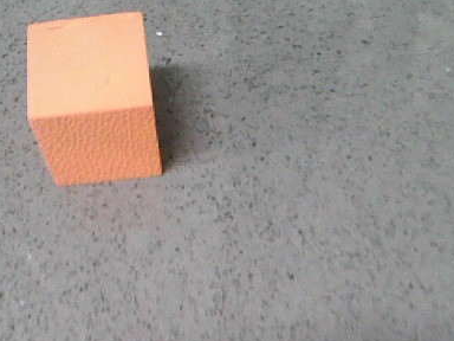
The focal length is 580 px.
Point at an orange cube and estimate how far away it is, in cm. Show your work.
Pixel: (88, 65)
Endpoints: (79, 17), (99, 181)
Size in the image = √((99 - 79)² + (181 - 17)²) = 165 px
Actual size ≈ 8.3 cm
Distance from the camera = focal length × actual size / size in the image = 580 × 8.3 / 165 = 29.2 cm
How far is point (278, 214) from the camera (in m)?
0.311
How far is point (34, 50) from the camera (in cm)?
29.2
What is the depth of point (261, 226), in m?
0.309
